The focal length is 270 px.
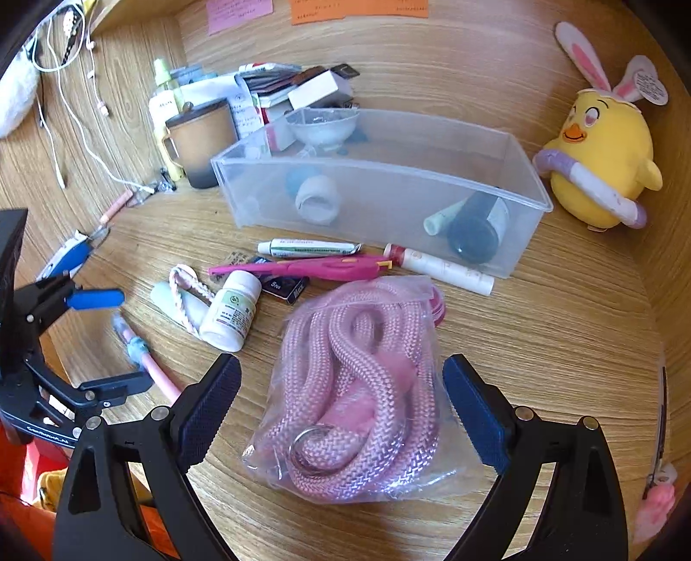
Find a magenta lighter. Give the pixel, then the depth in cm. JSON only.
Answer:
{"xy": [302, 270], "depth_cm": 17.1}

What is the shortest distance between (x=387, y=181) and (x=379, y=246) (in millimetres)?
61

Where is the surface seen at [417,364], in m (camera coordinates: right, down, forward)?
(0.032, 0.033, 0.105)

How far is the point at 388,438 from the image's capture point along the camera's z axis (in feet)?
0.25

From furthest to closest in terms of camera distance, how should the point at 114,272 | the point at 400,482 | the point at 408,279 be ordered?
the point at 114,272, the point at 408,279, the point at 400,482

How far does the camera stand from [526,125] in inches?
10.24

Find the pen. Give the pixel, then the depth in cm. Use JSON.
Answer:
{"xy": [138, 350], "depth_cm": 15.0}

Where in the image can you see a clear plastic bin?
(531, 190)

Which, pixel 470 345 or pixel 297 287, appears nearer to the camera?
pixel 470 345

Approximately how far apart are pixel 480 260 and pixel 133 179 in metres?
0.55

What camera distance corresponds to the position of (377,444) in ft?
0.24

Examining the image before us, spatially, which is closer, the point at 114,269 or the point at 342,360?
the point at 342,360

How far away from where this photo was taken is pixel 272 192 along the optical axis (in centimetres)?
20.0

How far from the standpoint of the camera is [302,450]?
0.266ft

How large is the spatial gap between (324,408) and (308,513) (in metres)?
0.07

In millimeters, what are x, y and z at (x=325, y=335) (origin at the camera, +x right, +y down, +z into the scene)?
(-7, 22, 120)

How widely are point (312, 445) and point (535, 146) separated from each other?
444mm

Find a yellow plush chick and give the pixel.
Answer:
(600, 156)

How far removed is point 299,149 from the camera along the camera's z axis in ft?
1.00

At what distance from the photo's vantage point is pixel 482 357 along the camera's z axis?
0.469 feet

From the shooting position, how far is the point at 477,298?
171 mm
